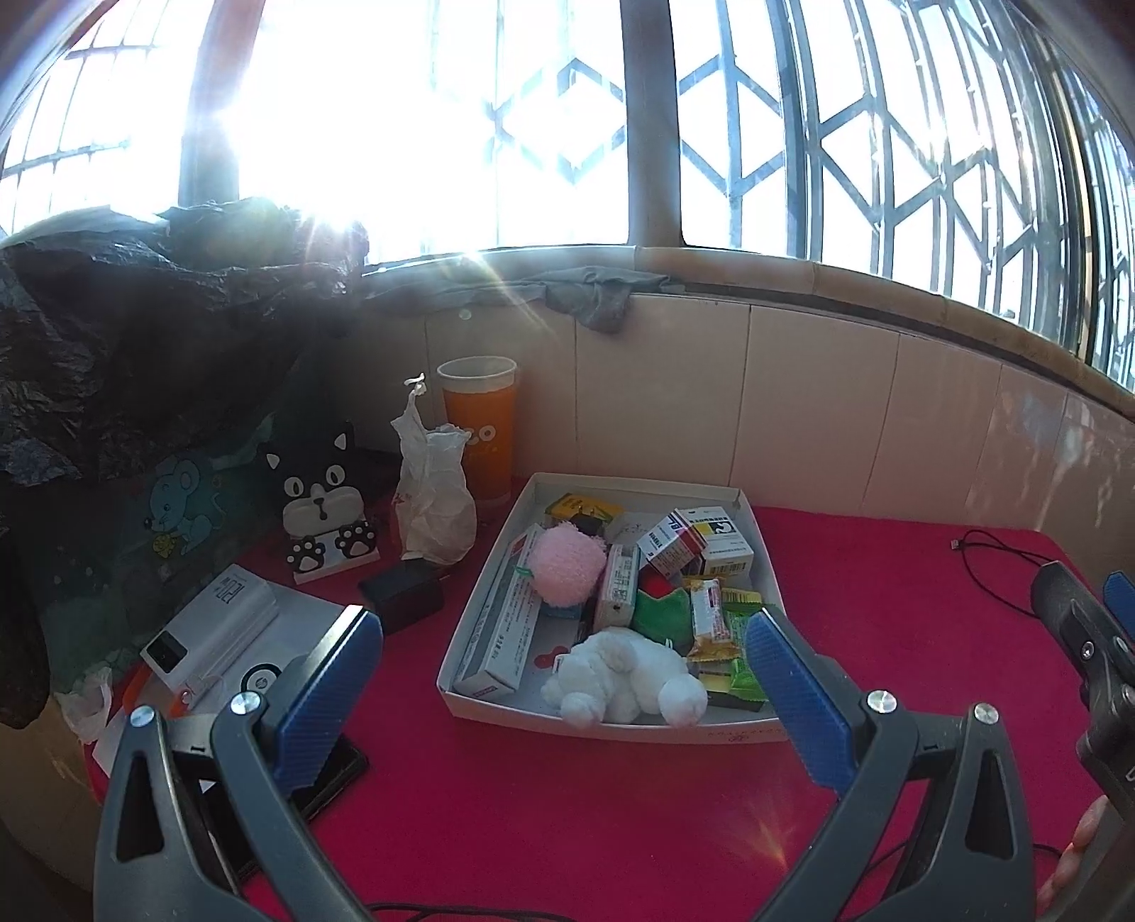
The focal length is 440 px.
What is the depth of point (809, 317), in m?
0.411
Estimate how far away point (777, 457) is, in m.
0.494
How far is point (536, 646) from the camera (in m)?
0.344
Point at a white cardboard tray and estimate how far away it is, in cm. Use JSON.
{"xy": [611, 728], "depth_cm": 24.1}
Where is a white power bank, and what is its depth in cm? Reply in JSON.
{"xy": [213, 625], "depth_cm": 27.8}
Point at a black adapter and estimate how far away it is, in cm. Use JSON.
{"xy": [401, 600], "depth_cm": 34.4}
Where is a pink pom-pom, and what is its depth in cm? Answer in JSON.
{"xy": [566, 575], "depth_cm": 33.0}
